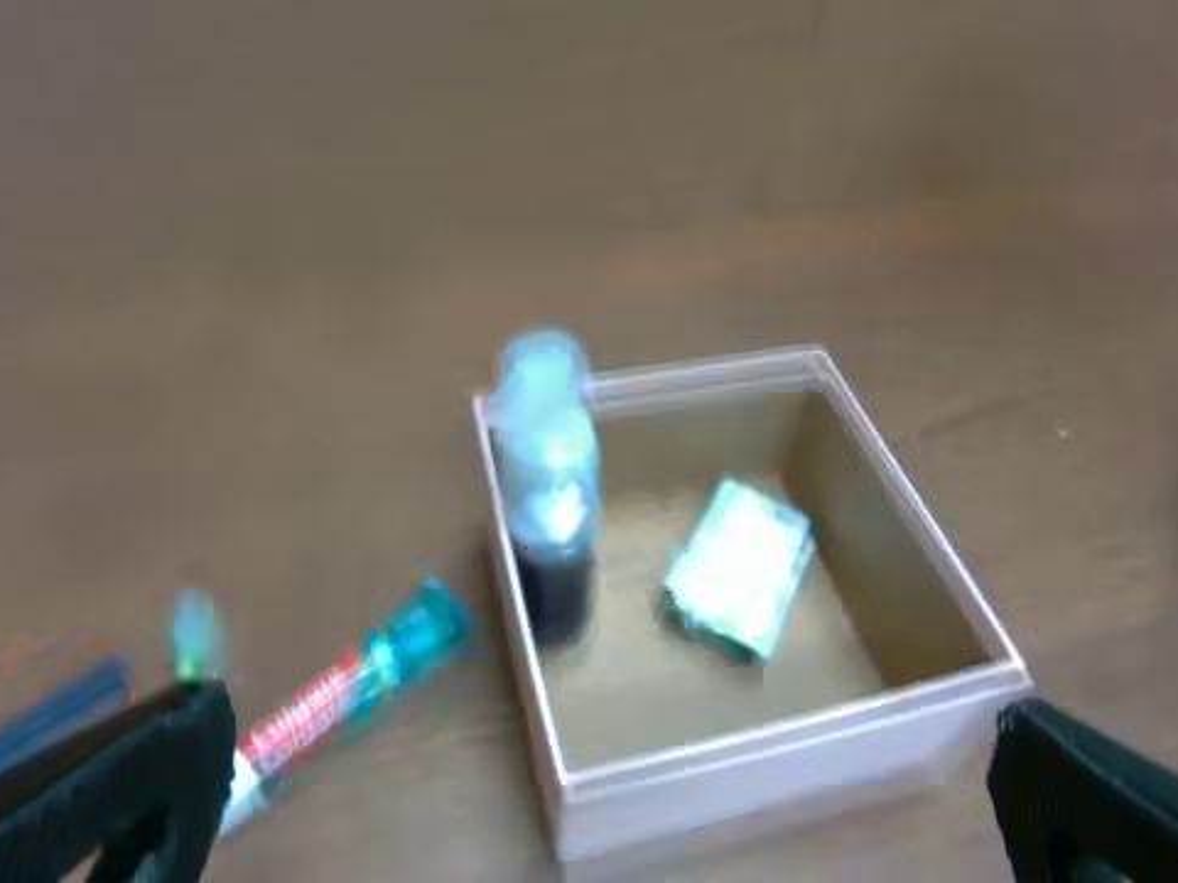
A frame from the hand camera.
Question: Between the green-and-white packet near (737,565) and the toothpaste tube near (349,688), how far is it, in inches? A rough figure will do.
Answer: 8 inches

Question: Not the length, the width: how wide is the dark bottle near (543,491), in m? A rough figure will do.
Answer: 0.04 metres

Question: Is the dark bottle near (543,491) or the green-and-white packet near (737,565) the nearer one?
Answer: the dark bottle

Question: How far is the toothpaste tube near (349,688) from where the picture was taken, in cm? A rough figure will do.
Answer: 37 centimetres

